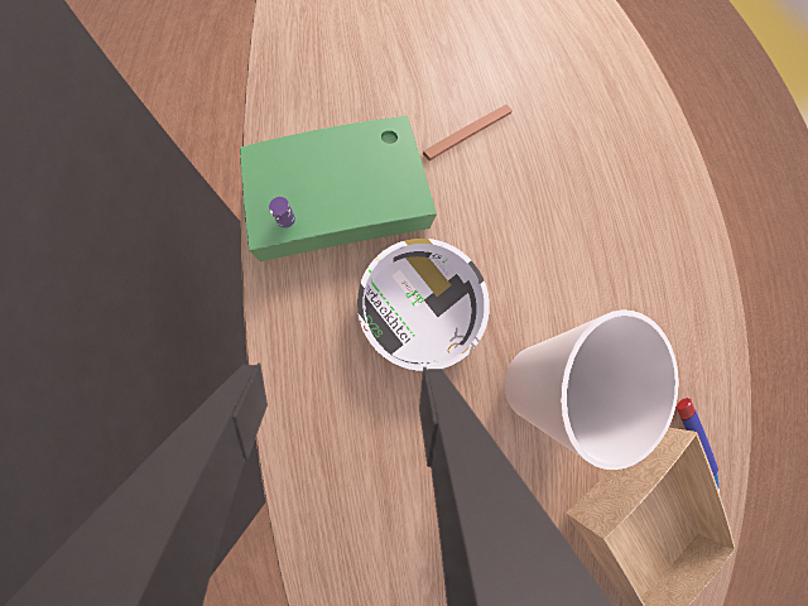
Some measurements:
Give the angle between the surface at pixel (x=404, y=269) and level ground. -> Approximately 0 deg.
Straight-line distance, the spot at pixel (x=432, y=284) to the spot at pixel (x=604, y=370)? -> Approximately 14cm.
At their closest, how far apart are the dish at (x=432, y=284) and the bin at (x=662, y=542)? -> Approximately 17cm.
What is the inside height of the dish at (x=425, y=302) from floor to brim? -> Approximately 3cm.
